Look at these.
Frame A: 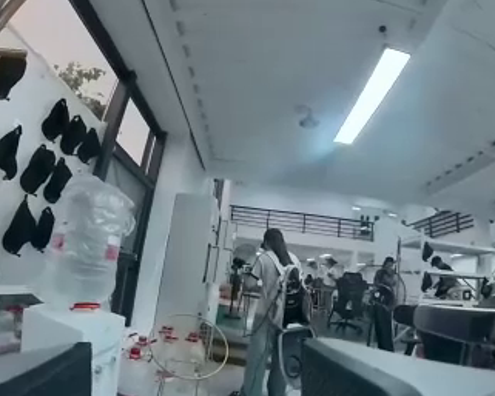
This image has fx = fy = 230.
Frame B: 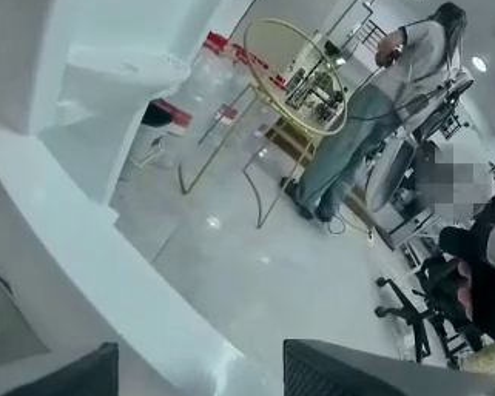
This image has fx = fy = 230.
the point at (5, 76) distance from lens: 0.10 m
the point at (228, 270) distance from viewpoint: 0.75 m
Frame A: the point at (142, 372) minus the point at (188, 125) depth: -1.58 m
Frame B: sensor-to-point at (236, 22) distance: 1.40 m
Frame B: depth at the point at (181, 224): 0.75 m
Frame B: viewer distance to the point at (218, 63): 0.75 m
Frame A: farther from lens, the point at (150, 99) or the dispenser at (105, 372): the point at (150, 99)
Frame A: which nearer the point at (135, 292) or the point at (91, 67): the point at (91, 67)
